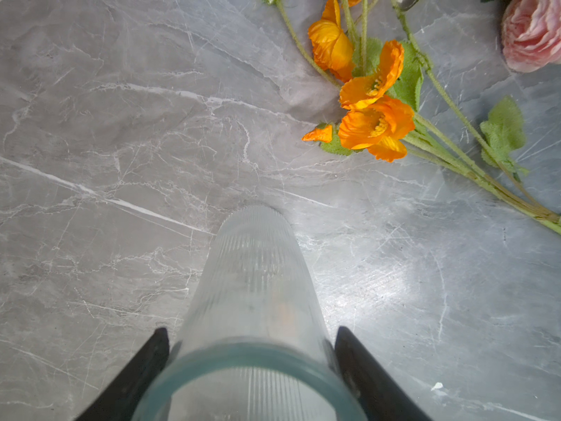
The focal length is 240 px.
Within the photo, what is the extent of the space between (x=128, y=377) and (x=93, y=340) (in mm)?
291

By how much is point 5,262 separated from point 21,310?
0.190 feet

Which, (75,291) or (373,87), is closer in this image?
(373,87)

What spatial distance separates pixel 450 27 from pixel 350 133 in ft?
0.487

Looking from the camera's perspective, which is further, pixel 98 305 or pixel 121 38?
pixel 98 305

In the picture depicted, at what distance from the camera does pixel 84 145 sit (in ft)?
0.777

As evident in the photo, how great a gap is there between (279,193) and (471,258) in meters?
0.214

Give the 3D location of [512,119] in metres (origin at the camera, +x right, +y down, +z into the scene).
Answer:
(0.214, -0.080, 0.247)

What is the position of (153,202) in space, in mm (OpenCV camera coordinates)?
(-143, -8, 249)

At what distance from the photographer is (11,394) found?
0.867 ft

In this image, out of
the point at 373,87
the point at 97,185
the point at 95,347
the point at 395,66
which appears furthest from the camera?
the point at 95,347

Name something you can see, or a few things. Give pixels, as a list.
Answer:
- clear ribbed glass cylinder vase [252, 269]

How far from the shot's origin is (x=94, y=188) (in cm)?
24.3

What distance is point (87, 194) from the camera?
243mm

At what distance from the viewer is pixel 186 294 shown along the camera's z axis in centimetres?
26.3

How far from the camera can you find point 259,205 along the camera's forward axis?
0.842 ft

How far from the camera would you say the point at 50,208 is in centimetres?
24.2

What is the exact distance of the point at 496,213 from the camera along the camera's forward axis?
274mm
